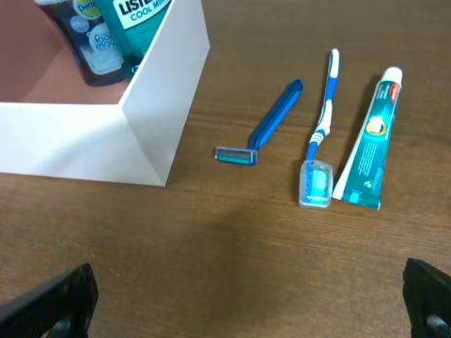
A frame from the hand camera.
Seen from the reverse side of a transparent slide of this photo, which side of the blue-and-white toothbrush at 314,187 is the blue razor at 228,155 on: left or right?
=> right
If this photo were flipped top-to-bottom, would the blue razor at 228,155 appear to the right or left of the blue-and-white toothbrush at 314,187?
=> left
